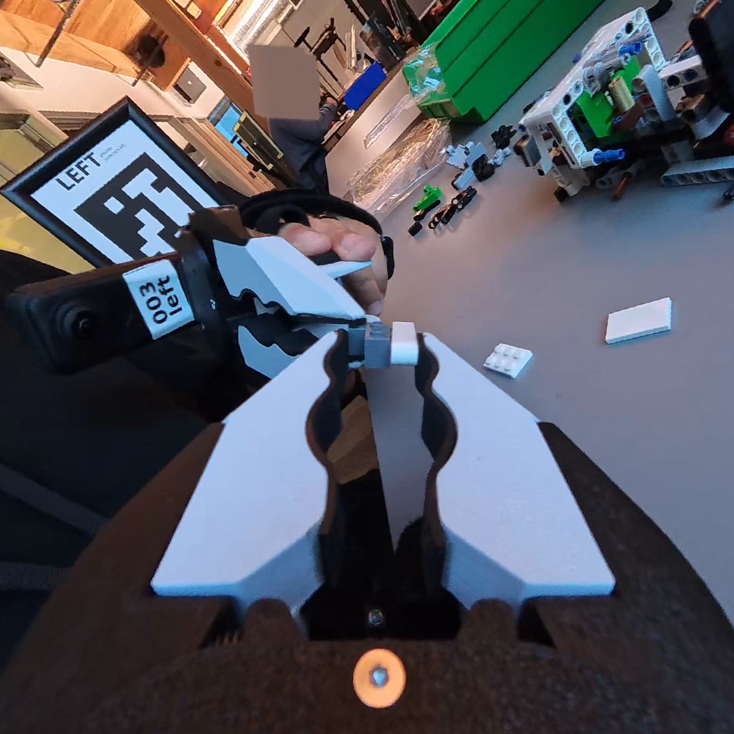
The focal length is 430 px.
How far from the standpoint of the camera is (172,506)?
0.076 m

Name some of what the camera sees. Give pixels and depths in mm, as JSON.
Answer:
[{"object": "white studded plate", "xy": [508, 360], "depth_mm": 221}, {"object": "table", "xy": [707, 479], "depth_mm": 124}, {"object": "partly built lego model", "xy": [612, 113], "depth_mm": 237}, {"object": "white tile", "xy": [639, 319], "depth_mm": 176}]

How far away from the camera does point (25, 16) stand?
439.4 cm

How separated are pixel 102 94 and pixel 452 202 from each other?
19.417 feet

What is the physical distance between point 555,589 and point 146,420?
293 millimetres

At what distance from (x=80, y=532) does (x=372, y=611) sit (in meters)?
0.161

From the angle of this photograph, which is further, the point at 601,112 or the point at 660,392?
the point at 601,112

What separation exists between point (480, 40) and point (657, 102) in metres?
0.379

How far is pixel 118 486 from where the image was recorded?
0.841ft

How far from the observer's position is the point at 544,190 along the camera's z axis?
0.318 m

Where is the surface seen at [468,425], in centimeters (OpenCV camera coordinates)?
(2.3, 1.3, 9.2)

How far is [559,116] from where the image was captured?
229 mm

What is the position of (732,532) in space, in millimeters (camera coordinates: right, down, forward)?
(101, 46, 111)

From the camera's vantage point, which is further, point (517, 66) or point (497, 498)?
point (517, 66)

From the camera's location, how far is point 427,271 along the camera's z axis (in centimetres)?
38.4

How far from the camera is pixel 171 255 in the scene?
0.260m

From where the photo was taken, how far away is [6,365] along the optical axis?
10.65 inches

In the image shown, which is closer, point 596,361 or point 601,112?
point 596,361
